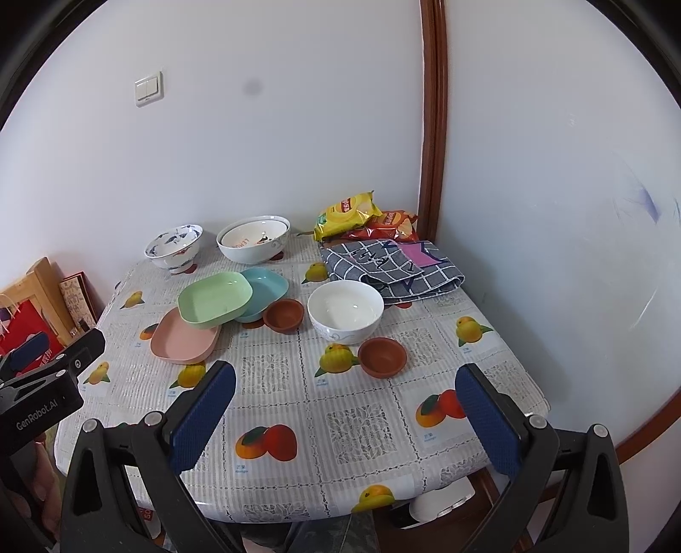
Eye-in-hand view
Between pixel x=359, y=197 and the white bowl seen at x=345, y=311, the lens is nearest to the white bowl seen at x=345, y=311.
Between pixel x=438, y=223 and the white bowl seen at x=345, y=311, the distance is 0.519 m.
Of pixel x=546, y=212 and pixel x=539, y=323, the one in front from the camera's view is pixel x=546, y=212.
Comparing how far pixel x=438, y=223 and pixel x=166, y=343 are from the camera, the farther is pixel x=438, y=223.
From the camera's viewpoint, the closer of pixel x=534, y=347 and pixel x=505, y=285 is pixel x=534, y=347.
